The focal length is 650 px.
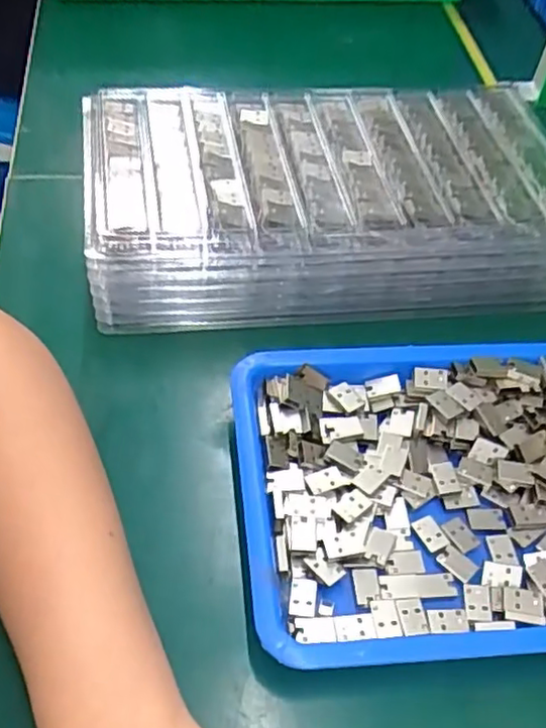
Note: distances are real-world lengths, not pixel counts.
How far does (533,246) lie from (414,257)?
0.226ft

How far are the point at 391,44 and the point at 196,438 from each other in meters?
0.536

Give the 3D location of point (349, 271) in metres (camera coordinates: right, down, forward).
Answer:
(0.043, -0.047, 0.393)

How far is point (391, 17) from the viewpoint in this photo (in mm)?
742

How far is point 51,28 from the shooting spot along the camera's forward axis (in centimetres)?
83.0

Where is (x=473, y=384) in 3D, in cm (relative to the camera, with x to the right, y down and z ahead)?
(10.7, 1.5, 35.9)

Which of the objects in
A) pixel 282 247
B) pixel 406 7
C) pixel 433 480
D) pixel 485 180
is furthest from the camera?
pixel 406 7

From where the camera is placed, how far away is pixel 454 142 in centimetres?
44.8

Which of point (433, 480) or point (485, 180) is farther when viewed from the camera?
point (485, 180)

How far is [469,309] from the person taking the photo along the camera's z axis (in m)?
0.425

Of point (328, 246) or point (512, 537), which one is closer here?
point (512, 537)

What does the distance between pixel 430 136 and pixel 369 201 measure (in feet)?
0.249

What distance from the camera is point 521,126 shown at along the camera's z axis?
469 mm

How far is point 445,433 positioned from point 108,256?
0.210m

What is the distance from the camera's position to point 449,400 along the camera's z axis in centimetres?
34.8

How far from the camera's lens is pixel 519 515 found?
12.41 inches

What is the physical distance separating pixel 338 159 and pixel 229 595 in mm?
281

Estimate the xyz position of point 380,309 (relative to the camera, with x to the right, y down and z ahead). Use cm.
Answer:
(6.5, -2.8, 41.8)

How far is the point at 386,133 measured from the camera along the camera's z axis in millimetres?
465

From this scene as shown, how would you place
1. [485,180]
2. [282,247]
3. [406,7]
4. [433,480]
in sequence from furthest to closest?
[406,7]
[485,180]
[282,247]
[433,480]

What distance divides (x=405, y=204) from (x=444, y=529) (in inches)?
7.69

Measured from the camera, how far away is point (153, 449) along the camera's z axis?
339 mm
